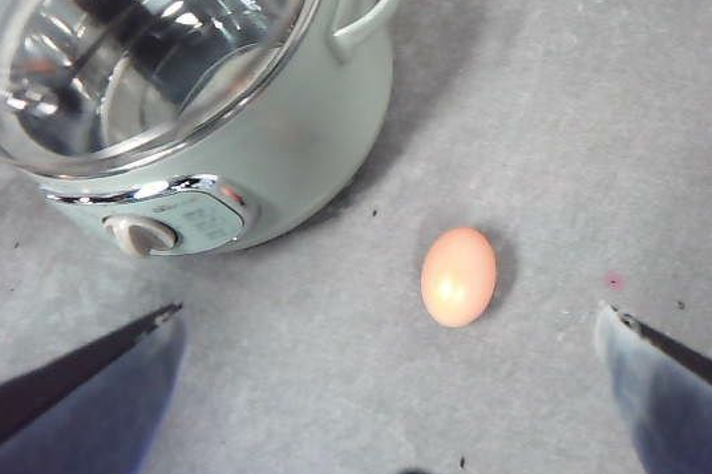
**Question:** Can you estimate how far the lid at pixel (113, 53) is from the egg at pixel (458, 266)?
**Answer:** 0.28 meters

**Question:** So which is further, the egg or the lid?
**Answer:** The lid

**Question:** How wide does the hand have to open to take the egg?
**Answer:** 0.04 meters

